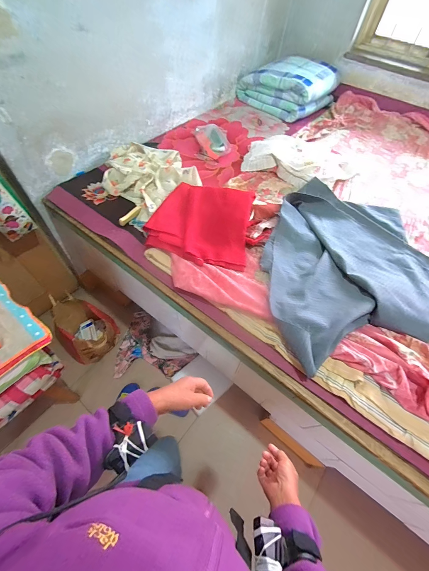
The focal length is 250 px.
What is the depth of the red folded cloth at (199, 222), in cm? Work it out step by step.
Endpoints: (143, 227), (245, 242)
Actual span: about 38.7 cm
Span in pixels = sqrt((245 - 143)^2 + (242 - 227)^2) = 103 px
Depth = focal length * actual span / span in pixels = 250 * 38.7 / 103 = 93.9 cm
